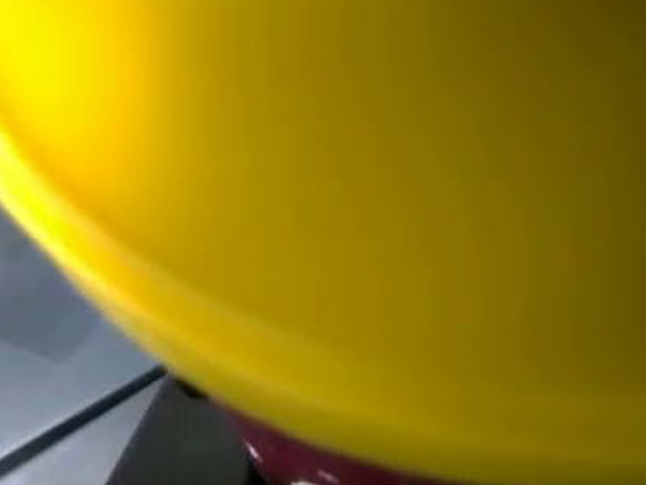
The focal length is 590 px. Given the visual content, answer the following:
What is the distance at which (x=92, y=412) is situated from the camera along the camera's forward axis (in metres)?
0.23

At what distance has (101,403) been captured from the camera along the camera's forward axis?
23.5 cm

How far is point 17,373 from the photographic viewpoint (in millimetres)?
243

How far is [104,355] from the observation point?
24.5 centimetres

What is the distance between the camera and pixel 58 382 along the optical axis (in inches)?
9.45
